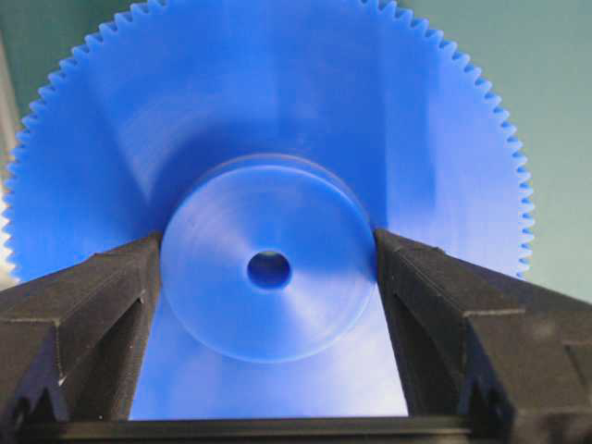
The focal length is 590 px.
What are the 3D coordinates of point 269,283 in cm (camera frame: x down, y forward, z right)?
(2.0, 17.9, -0.5)

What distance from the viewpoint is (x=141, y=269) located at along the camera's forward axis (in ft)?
0.463

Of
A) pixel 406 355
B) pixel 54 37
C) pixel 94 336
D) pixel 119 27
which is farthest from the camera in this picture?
pixel 54 37

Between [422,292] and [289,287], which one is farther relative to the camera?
[289,287]

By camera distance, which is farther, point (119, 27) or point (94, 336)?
point (119, 27)

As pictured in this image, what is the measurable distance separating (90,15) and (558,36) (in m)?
0.172

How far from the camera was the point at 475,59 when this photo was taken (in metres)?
0.220

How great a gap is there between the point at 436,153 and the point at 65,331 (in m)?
0.125

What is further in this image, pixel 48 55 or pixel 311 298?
pixel 48 55

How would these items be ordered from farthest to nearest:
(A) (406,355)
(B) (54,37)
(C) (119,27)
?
(B) (54,37) → (C) (119,27) → (A) (406,355)

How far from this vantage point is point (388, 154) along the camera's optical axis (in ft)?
0.602

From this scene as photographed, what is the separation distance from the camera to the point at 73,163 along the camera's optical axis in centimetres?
18.1

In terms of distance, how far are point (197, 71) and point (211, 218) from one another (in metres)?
0.044

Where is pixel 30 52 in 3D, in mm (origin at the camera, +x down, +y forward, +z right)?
(-61, 216, -94)

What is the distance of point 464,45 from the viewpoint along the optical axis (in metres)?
0.218

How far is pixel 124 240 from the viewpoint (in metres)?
0.188

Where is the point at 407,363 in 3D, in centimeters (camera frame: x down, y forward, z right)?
(3.3, 13.4, 2.8)

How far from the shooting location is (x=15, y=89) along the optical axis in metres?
0.220

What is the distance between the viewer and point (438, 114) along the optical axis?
181mm

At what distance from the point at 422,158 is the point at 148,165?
0.280 feet

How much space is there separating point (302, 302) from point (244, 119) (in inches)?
2.27

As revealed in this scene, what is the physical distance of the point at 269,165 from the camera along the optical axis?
0.166 meters

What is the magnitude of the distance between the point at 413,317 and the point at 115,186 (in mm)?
101
